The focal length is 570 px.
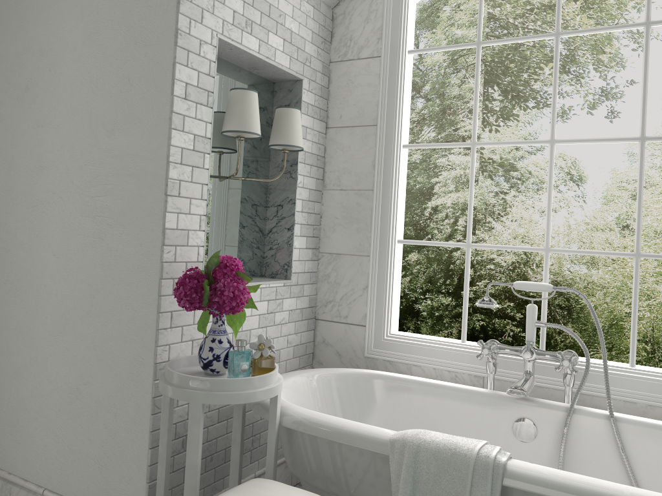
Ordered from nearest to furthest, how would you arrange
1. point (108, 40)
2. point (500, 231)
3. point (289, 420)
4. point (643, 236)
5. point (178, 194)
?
point (289, 420), point (178, 194), point (108, 40), point (643, 236), point (500, 231)

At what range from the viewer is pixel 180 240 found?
235cm

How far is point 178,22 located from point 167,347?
1305 mm

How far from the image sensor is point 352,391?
276 centimetres

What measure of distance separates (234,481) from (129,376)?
23.6 inches

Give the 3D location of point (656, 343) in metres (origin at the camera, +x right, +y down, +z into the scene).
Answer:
(3.90, 1.44, 6.87)

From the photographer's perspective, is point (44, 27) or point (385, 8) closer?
point (44, 27)

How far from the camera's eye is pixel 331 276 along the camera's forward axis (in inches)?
129

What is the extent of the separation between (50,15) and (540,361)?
112 inches

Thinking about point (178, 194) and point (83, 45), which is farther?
point (83, 45)

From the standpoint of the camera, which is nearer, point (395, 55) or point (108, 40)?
point (108, 40)

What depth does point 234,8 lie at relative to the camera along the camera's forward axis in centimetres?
259

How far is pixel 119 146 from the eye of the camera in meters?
2.43

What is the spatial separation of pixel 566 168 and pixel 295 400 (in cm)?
606

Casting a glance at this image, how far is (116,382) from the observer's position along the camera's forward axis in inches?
93.3

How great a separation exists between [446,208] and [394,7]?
17.5ft

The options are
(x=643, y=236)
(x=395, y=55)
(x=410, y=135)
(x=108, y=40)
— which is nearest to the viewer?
(x=108, y=40)

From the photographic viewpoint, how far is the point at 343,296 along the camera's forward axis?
10.6ft

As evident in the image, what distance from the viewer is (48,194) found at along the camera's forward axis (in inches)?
104

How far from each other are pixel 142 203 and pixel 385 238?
1330mm

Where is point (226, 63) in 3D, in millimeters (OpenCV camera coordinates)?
(-518, -796, 2840)

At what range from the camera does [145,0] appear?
7.86ft

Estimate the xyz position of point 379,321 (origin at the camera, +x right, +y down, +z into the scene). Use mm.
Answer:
(262, 533, 3114)
